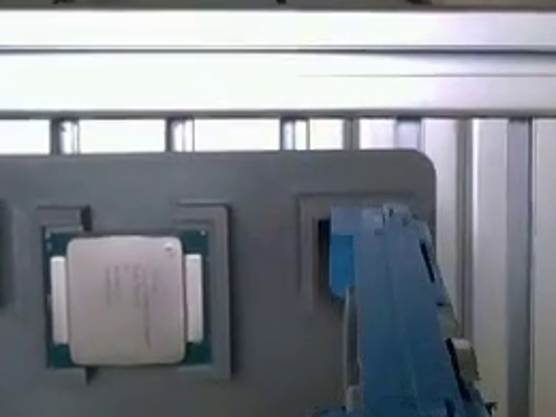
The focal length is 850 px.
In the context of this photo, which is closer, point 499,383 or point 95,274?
point 95,274

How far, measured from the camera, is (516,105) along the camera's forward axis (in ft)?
0.97

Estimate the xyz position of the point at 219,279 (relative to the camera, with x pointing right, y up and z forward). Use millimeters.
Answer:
(-19, -23, 282)

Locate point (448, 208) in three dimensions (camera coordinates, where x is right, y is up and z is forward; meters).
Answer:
(0.061, 0.000, 0.298)

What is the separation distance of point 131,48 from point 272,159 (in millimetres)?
62

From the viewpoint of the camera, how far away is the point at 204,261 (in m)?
0.28

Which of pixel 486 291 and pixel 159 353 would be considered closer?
pixel 159 353

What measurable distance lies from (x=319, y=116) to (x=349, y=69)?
2.0 cm

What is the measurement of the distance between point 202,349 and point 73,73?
104 millimetres

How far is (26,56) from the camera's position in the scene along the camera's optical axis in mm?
295

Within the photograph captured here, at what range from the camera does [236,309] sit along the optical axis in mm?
286

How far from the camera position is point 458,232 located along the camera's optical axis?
0.979ft

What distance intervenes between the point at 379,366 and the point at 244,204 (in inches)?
5.52

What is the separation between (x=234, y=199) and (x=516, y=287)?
105 mm

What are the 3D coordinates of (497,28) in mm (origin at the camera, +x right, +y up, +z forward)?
(78, 64, 293)

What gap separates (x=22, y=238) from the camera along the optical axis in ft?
0.94

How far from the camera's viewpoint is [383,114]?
0.30 meters

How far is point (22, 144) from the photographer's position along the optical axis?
0.971ft

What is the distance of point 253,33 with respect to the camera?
0.962ft

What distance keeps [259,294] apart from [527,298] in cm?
9.6
